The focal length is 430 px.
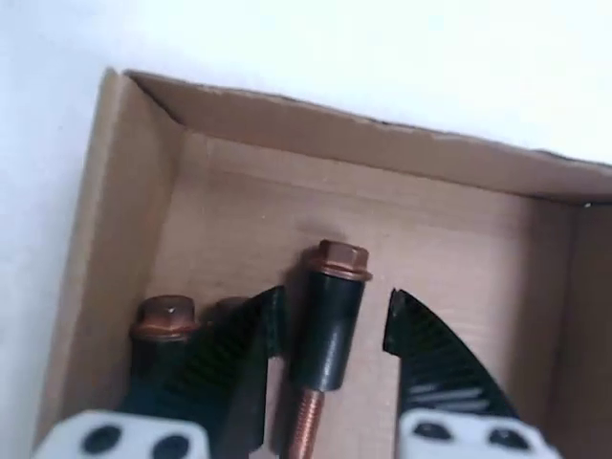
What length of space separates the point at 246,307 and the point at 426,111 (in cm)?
9.1

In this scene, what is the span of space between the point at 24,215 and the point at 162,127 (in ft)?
0.17

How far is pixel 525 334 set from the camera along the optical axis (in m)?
0.16

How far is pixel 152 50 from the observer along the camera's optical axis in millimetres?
137

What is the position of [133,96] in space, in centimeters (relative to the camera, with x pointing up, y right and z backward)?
(3.0, -4.1, -9.8)

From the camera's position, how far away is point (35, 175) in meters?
0.13

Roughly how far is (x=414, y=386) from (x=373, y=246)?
67 millimetres

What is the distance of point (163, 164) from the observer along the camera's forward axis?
127 mm

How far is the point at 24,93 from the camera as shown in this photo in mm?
130

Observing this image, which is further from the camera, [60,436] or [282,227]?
[282,227]

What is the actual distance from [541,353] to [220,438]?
0.421 ft

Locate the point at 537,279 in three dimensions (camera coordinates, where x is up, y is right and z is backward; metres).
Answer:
(-0.018, 0.081, -0.158)

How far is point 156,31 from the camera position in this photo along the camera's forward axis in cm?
13.7

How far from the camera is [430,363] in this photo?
0.10m

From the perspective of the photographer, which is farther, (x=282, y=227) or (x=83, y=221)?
(x=282, y=227)

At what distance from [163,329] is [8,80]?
3.47 inches

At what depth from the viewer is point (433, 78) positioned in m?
0.15

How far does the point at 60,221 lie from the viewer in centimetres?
13.3

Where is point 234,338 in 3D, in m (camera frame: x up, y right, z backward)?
(-0.026, -0.020, -0.105)

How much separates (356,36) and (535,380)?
138 mm
